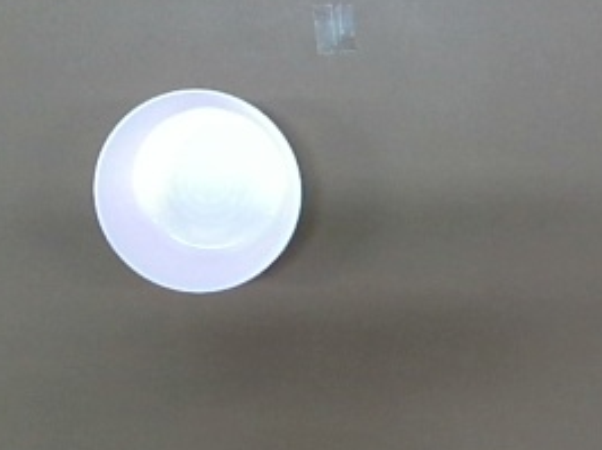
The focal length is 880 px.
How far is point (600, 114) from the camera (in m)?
0.552
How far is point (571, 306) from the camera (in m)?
0.565
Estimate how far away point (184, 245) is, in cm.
55.2
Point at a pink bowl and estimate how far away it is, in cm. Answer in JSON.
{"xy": [198, 188], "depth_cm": 55.2}
